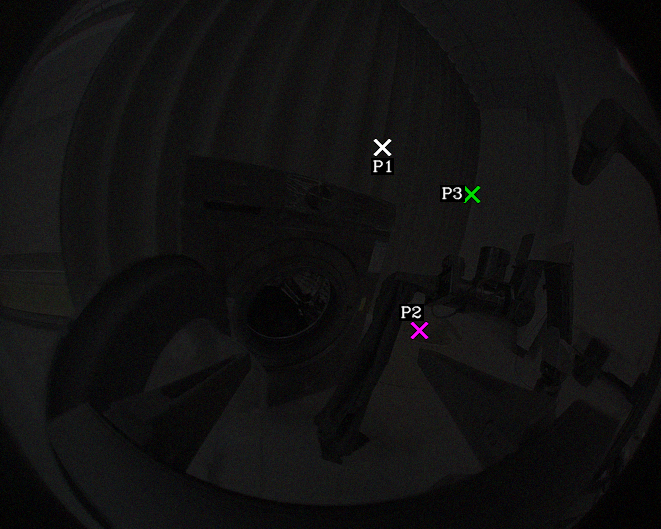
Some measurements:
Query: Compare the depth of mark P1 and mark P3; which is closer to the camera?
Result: Mark P1
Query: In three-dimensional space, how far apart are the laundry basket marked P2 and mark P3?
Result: 210.0 cm
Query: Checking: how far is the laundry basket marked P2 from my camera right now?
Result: 94.7 cm
